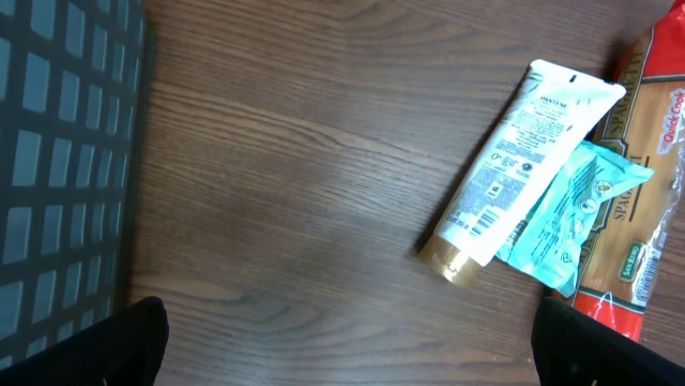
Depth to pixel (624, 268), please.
It's about 26.7 cm away.

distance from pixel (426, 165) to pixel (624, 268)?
Just about 17.3 cm.

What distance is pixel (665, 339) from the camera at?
I'd say 32.2 cm.

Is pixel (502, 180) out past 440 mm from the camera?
no

